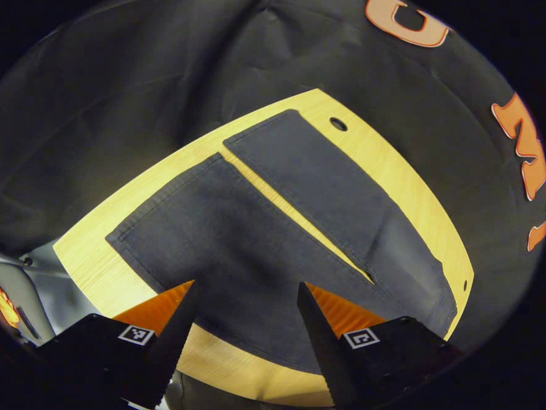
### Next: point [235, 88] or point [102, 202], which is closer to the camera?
point [102, 202]

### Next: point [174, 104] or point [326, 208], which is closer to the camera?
point [326, 208]

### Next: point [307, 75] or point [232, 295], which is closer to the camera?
point [232, 295]

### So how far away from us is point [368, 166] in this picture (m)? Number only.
0.490

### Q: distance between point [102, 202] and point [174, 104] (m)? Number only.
0.571

